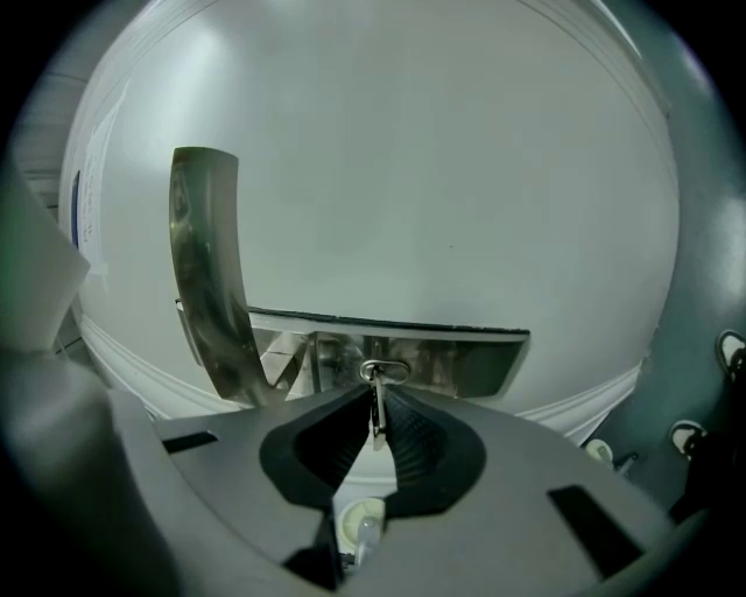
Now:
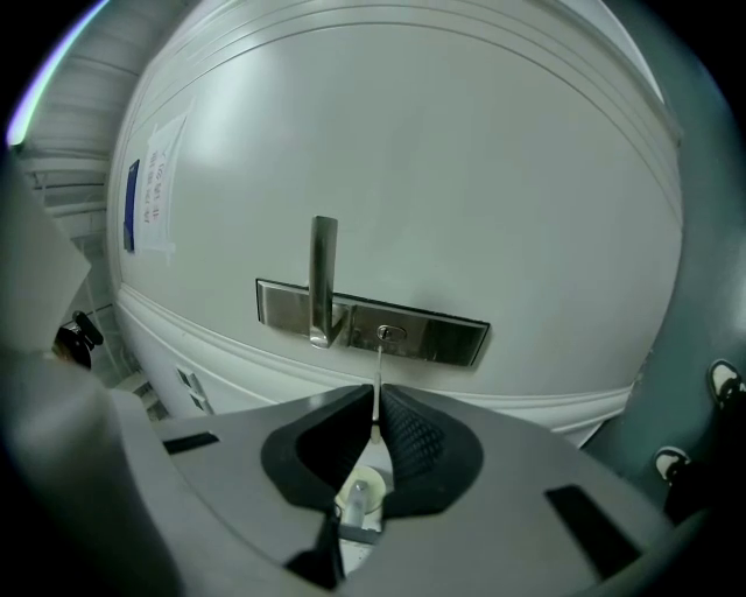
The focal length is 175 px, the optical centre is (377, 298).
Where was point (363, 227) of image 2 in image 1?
[311, 190]
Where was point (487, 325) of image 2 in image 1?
[527, 334]
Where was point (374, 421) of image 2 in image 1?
on the gripper
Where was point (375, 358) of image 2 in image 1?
hidden
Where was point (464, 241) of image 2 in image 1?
[493, 203]
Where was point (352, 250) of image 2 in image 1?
[296, 233]
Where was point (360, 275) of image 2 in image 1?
[317, 278]
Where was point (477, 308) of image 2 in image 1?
[513, 311]
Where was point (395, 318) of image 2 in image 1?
[388, 348]
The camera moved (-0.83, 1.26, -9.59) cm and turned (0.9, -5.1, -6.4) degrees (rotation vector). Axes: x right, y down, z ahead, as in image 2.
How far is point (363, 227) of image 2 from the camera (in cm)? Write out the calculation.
Match in image 1: (311, 190)
Lens distortion: too large to triangulate
Estimated depth ~ 19.5 cm
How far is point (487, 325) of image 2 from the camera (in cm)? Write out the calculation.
Match in image 1: (527, 334)
Lens distortion: too large to triangulate
Estimated depth ~ 21.0 cm
